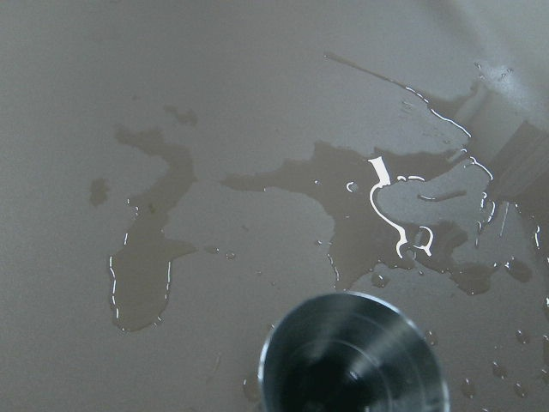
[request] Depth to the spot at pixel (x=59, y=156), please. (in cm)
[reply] 27 cm
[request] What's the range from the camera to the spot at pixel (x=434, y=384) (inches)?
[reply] 4 in
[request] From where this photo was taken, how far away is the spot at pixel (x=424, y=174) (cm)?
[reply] 30 cm
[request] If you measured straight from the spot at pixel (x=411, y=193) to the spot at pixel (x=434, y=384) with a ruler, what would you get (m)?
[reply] 0.21 m
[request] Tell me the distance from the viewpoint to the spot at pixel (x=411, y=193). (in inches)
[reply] 12 in
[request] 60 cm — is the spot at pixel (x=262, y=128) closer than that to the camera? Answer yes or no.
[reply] yes
